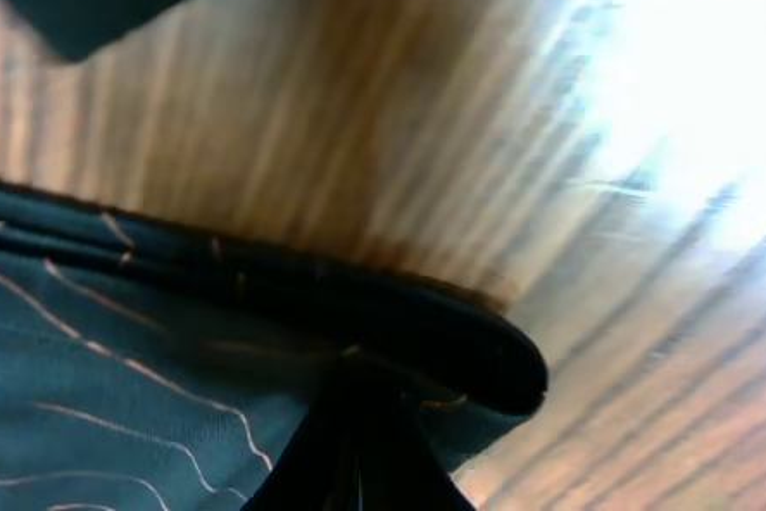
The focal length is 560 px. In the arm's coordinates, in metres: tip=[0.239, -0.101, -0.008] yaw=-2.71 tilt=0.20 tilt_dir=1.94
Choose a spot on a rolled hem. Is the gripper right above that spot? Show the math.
Rolled hem: at (435, 340)
Where the gripper would land: (358, 391)
Gap right in the picture ≈ 0.012 m
Gap up in the picture ≈ 0.016 m
Picture right, in the arm's axes = (cos(yaw), sin(yaw)) = (cos(-2.71), sin(-2.71)) = (-0.908, -0.418)
Picture up, in the arm's axes = (-sin(yaw), cos(yaw)) = (0.418, -0.908)
Move = gap right × picture right + gap up × picture up = 0.012 × (-0.908, -0.418) + 0.016 × (0.418, -0.908) = (-0.004, -0.020) m
Goal = tip + move = (0.239, -0.101) + (-0.004, -0.020) = (0.235, -0.121) m
Length of the move = √((-0.004)² + (-0.020)²) = 0.02040 m
Lined up (within 0.02 m)? 0.02040 ≥ 0.02, so no
